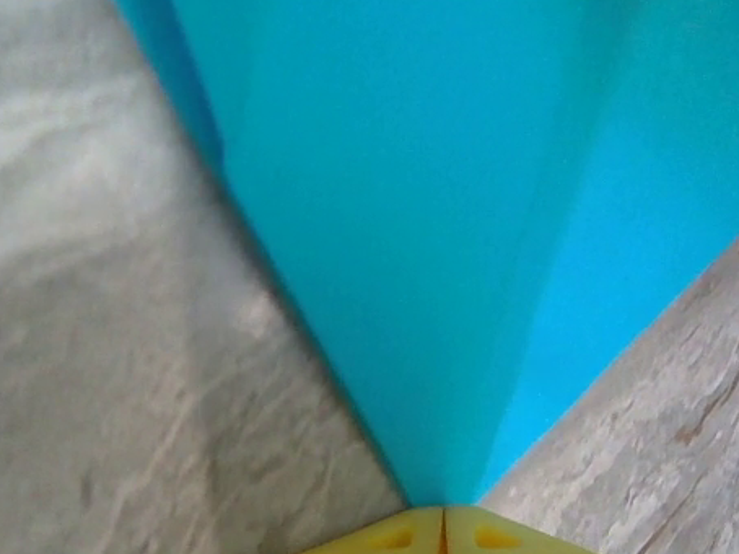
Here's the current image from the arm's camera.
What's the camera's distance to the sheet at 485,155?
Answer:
About 3.2 in from the camera.
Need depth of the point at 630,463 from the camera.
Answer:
4.6 in, roughly.
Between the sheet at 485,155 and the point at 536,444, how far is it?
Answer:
About 1.9 in.
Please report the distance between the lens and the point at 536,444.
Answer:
Maybe 3.9 in.
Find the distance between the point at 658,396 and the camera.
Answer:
Around 4.6 in.
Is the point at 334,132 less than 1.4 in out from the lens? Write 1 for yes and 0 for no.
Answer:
0
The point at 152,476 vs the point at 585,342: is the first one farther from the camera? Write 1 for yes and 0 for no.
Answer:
0
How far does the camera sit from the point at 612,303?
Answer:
Somewhere near 4.1 in.
